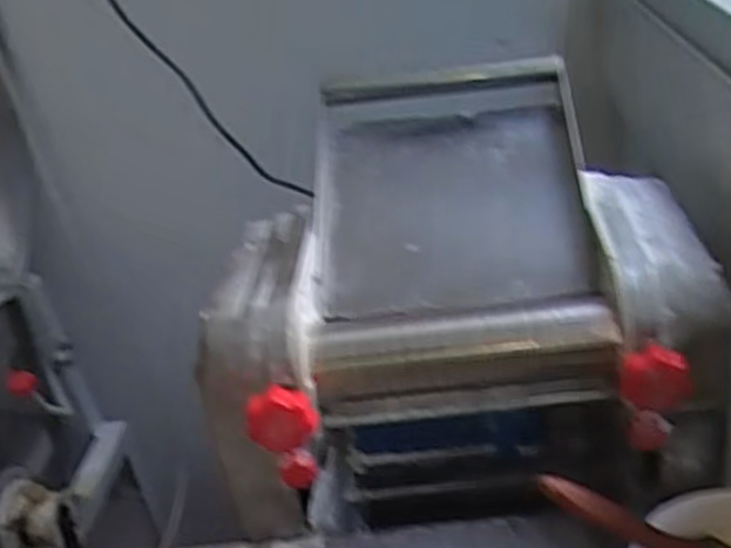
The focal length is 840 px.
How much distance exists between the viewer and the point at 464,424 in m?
0.744

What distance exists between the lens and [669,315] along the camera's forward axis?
55.3 cm

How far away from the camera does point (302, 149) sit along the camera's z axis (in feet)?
2.825

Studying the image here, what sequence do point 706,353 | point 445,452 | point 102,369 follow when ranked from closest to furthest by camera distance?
1. point 706,353
2. point 445,452
3. point 102,369

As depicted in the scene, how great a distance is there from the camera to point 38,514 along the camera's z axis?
102.7cm

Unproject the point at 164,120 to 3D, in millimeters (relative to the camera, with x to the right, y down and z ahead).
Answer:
(-218, -169, 955)

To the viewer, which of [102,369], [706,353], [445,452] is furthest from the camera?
[102,369]

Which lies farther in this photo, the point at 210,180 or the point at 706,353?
the point at 210,180

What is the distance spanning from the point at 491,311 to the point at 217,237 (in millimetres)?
533

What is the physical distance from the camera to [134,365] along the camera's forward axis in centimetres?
126.9

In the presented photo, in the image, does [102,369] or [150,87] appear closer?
[150,87]

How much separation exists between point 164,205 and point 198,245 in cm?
6.3

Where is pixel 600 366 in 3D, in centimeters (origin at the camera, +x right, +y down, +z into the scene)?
(16.7, 6.6, 57.8)

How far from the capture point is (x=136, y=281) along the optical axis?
1188mm

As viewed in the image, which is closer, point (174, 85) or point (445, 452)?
point (445, 452)

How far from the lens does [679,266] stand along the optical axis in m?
0.553

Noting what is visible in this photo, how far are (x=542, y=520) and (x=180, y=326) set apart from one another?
0.697 meters

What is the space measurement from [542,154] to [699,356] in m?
0.261

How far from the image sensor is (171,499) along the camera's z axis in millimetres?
1301

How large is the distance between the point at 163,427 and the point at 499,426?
0.690 m

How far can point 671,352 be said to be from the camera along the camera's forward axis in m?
0.531

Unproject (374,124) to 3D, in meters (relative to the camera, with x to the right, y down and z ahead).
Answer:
(0.010, -0.140, 0.791)

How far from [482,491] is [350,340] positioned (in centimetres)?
20.7
